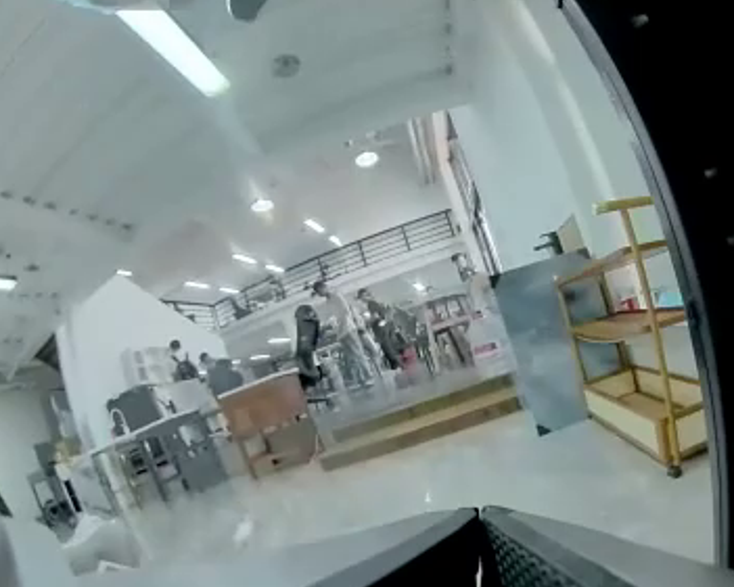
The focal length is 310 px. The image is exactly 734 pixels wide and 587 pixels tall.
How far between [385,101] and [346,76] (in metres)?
0.467

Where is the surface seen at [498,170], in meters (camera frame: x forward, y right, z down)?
(2.593, 1.096, -1.142)

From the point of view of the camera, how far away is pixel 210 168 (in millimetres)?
3255

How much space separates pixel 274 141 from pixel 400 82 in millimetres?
1316

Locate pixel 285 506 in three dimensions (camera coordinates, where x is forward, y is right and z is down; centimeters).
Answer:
(167.8, -56.2, 121.9)

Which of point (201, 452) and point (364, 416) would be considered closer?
point (364, 416)

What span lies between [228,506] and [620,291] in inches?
114.87

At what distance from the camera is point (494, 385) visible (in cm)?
211.4

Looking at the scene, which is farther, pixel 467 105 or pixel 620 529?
pixel 467 105

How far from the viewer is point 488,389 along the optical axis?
211.6 cm

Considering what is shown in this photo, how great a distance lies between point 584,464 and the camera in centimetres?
83.0

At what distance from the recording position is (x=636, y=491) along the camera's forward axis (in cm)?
55.0

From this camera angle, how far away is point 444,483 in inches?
47.48

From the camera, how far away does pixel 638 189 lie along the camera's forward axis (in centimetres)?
102.6

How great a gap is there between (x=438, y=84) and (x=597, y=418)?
3145 millimetres

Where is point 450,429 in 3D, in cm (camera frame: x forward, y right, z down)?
(187.3, 51.1, 88.6)

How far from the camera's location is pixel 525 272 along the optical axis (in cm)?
133.8

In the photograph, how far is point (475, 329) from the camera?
2.345 meters

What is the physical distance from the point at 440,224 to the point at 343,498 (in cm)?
383.2

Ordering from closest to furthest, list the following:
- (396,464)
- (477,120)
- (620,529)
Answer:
(620,529), (396,464), (477,120)

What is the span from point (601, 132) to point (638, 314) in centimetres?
93.3

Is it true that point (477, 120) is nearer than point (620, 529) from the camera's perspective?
No

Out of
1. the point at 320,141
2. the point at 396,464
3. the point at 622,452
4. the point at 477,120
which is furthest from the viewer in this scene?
the point at 320,141
